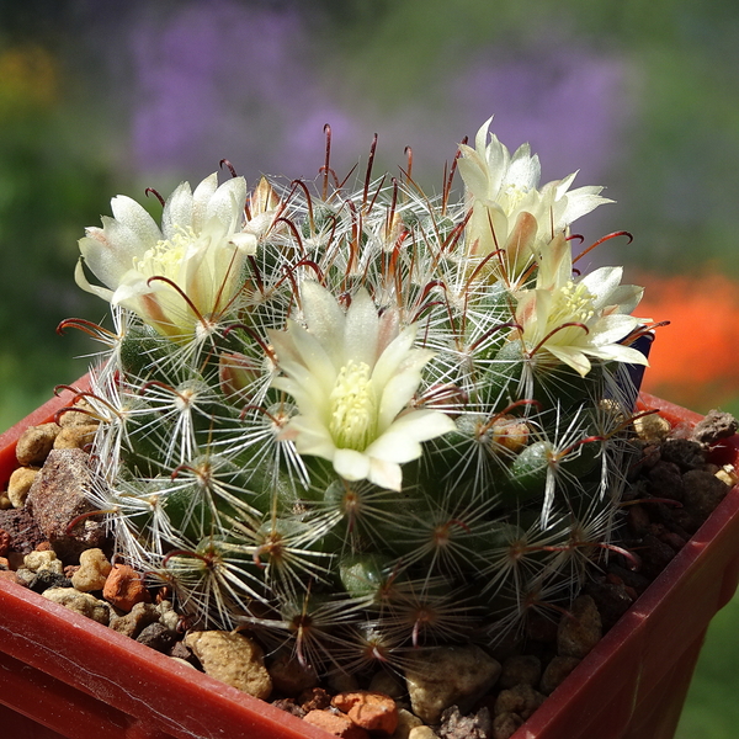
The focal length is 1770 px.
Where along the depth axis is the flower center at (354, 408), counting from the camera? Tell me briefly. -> Around 171 millimetres.
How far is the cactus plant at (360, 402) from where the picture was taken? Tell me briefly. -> Estimated at 171 millimetres.
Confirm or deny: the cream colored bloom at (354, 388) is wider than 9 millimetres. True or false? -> True
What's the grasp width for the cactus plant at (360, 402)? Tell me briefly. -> Around 57 millimetres, I'd say.
